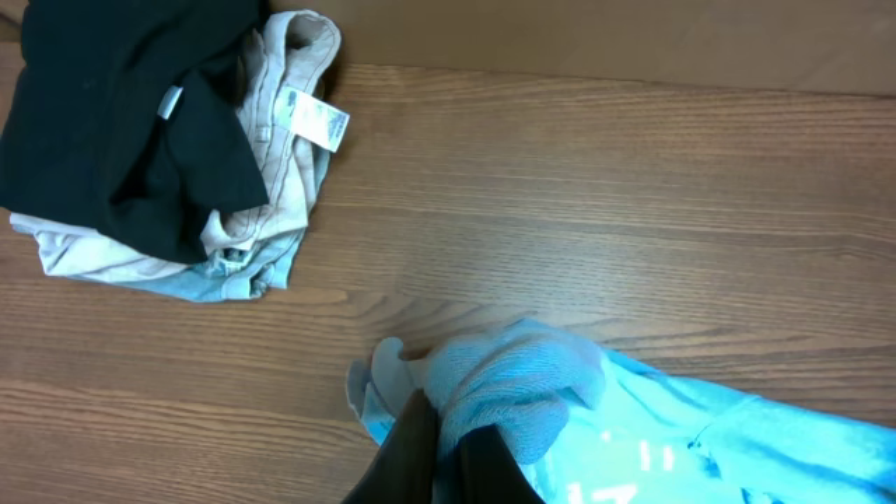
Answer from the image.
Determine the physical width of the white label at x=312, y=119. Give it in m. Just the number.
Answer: 0.037
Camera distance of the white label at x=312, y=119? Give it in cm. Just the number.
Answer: 41.0
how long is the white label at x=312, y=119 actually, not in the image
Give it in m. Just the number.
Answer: 0.066
